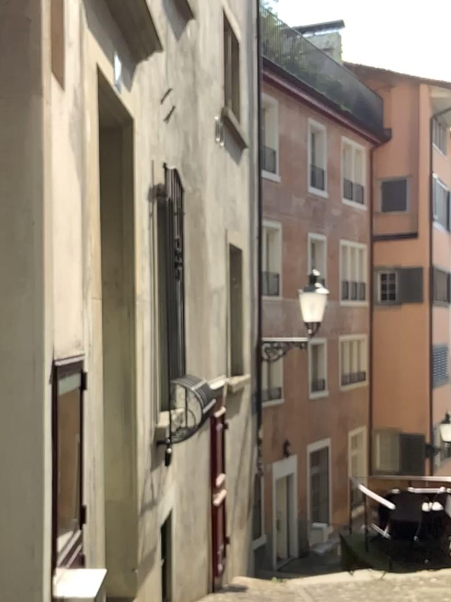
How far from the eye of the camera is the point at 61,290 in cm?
312

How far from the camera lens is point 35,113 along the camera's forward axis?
295 centimetres

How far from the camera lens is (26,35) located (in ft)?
9.47

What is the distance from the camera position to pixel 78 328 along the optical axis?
3286 millimetres

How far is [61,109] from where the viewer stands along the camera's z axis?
3.21 metres

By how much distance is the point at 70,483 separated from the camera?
352 cm
